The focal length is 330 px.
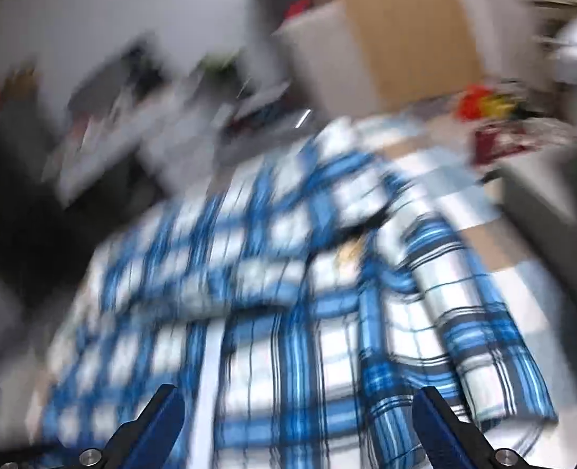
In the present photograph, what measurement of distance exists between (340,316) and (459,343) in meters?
0.104

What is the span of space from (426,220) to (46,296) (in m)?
2.623

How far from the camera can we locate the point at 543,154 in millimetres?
240

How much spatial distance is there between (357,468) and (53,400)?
434 mm

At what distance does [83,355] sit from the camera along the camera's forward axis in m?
0.379

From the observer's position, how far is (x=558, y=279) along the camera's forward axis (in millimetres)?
190

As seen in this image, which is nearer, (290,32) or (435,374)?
(435,374)

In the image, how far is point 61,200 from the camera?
1.549 m

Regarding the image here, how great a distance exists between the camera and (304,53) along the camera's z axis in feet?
4.165

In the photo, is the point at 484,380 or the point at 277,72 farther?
the point at 277,72

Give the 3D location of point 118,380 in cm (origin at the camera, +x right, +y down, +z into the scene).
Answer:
(-20.2, 15.9, 31.2)

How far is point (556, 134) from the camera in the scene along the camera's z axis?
2.899 ft

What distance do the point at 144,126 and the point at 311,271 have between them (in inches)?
57.82

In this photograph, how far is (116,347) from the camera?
1.170 feet

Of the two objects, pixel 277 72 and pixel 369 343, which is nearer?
pixel 369 343

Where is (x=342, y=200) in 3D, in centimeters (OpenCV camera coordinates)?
(5.8, -3.8, 35.0)

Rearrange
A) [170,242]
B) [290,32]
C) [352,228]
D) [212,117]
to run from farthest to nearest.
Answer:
[212,117] → [290,32] → [170,242] → [352,228]

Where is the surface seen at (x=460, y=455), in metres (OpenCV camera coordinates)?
(0.044, 0.054, 0.059)

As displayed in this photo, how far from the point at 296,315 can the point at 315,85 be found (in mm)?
1316

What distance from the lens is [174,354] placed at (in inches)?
12.04

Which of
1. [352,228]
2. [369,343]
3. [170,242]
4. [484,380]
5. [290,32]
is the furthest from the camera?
[290,32]

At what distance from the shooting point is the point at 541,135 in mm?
914
